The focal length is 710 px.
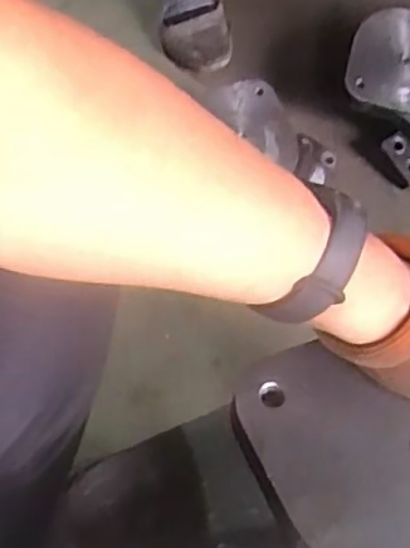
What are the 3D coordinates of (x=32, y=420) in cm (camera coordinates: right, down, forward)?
(-8.4, 7.1, 33.5)

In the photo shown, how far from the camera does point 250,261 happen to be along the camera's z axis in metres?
0.27

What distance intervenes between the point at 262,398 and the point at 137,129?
15.1 centimetres

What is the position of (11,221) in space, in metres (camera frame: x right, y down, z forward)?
(-0.063, -0.017, 0.231)

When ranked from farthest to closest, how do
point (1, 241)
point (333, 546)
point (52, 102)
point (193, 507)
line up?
1. point (193, 507)
2. point (333, 546)
3. point (1, 241)
4. point (52, 102)

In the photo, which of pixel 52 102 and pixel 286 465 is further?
pixel 286 465

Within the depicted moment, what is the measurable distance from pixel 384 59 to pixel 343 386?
630 mm

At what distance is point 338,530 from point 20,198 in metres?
0.19

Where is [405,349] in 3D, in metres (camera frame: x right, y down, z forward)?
(0.083, 0.032, 0.297)

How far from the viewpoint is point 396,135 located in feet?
2.89

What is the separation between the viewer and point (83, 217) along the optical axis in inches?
9.30

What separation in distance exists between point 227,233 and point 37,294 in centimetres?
8.4

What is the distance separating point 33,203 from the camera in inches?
9.02

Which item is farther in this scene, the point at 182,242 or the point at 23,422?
the point at 23,422

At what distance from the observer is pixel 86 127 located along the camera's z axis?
22.2cm

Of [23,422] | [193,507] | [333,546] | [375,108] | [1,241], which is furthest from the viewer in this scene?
[375,108]

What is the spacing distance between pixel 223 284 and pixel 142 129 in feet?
0.22

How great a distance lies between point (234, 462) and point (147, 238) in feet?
0.62

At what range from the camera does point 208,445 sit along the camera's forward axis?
39.3 centimetres

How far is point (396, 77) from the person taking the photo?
87.4cm

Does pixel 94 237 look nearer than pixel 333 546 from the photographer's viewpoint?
Yes

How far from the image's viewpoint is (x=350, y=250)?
0.28 meters

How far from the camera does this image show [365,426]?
32.6 centimetres
